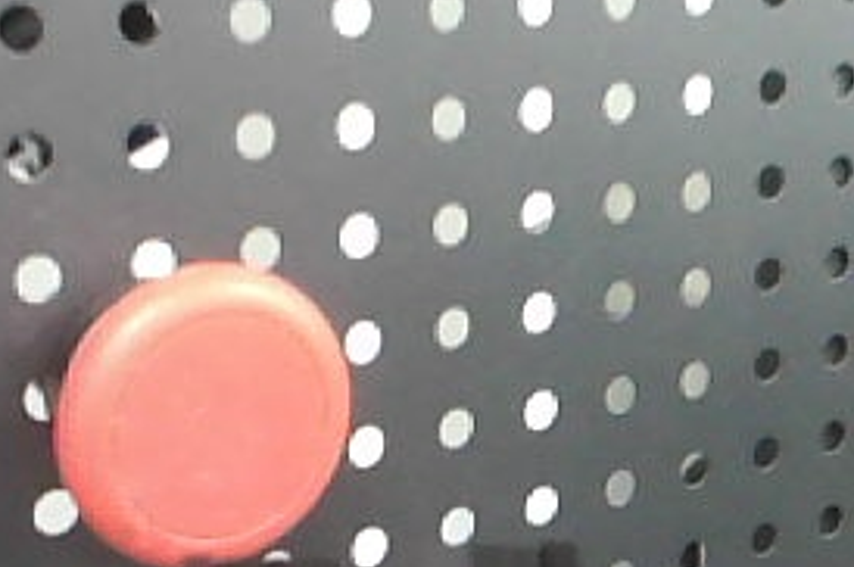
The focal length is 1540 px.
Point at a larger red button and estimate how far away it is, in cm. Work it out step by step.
Pixel: (204, 412)
Edge pixels: (67, 485), (340, 349)
Size in the image = √((340 − 67)² + (485 − 349)²) = 305 px
Actual size ≈ 3.6 cm
Depth = focal length × actual size / size in the image = 1540 × 3.6 / 305 = 18.2 cm
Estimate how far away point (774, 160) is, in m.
0.254
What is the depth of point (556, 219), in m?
0.233
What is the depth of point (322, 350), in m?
0.186
